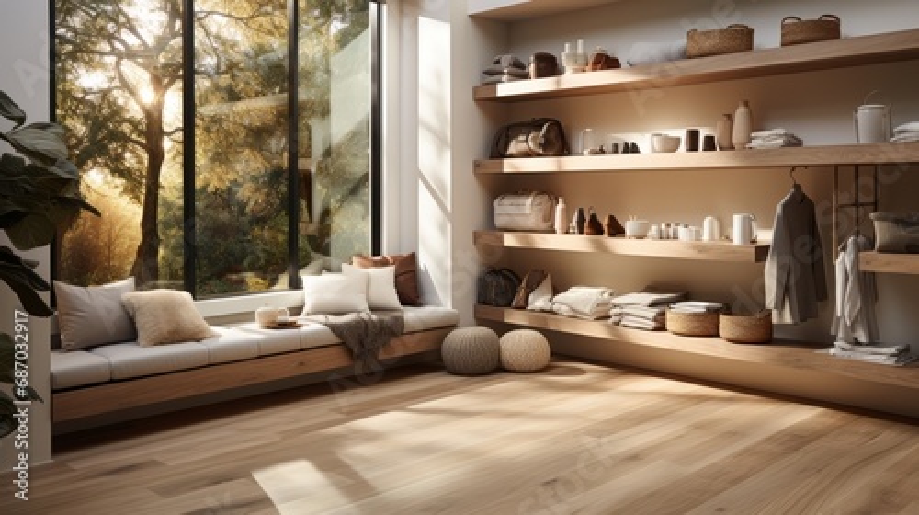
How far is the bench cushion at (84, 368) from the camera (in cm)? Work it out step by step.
Opposite edges: (51, 370), (110, 370)
Real span ≈ 29.6 cm
Apparent span = 110 − 51 = 59 px
Focal length ≈ 840 px
Depth = focal length × real span / apparent span = 840 × 29.6 / 59 = 421.4 cm
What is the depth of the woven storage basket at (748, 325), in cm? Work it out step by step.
Opposite edges: (718, 329), (772, 327)
Real span ≈ 31.7 cm
Apparent span = √((772 − 718)² + (329 − 327)²) = 54 px
Depth = focal length × real span / apparent span = 840 × 31.7 / 54 = 493.1 cm
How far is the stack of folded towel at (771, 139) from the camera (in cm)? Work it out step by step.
Opposite edges: (746, 146), (803, 142)
Real span ≈ 31.7 cm
Apparent span = √((803 − 746)² + (146 − 142)²) = 57 px
Depth = focal length × real span / apparent span = 840 × 31.7 / 57 = 467.2 cm
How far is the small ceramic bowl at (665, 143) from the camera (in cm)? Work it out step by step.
Opposite edges: (650, 143), (680, 143)
Real span ≈ 18.9 cm
Apparent span = 680 − 650 = 30 px
Depth = focal length × real span / apparent span = 840 × 18.9 / 30 = 529.2 cm
